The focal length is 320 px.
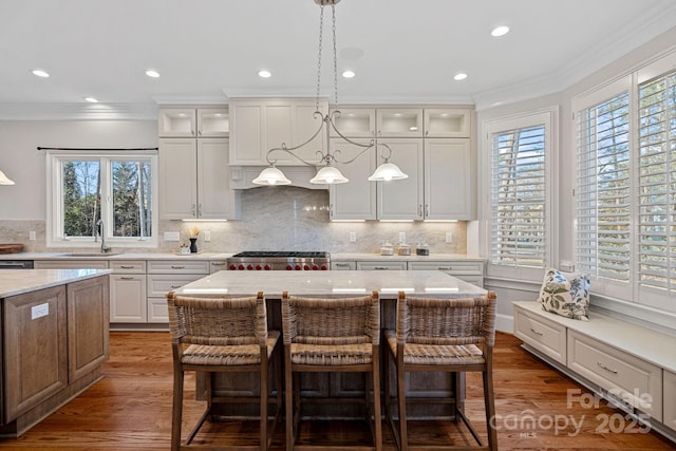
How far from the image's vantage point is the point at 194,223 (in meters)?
4.32

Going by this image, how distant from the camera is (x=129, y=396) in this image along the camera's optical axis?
2408 millimetres

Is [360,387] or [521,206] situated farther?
[521,206]

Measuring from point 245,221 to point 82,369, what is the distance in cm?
233

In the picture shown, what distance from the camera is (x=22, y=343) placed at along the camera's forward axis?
1.94 m

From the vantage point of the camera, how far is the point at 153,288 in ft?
12.4

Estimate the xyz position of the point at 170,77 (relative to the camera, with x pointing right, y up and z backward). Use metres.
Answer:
(-1.80, 1.59, -3.42)

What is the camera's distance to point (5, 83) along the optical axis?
3.61 meters

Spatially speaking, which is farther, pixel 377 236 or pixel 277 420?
pixel 377 236

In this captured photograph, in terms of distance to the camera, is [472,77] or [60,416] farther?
[472,77]

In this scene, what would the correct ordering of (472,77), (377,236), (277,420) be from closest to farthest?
(277,420) < (472,77) < (377,236)

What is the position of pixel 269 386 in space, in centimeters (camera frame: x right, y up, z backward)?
(-44, -104, -206)

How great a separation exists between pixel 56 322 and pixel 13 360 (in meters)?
0.33

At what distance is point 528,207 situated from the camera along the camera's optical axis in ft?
11.5

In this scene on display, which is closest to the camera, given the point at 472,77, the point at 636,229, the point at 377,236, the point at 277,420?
the point at 277,420

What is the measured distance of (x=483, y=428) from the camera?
2.04 m

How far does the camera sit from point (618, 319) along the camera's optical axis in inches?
104

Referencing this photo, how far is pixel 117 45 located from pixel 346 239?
3100 mm

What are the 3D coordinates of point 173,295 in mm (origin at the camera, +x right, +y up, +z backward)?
(-804, -341, -1561)

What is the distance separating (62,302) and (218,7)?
7.73 feet

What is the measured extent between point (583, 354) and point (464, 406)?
3.43 feet

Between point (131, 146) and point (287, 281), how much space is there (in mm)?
3528

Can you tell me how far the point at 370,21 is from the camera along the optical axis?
246 cm
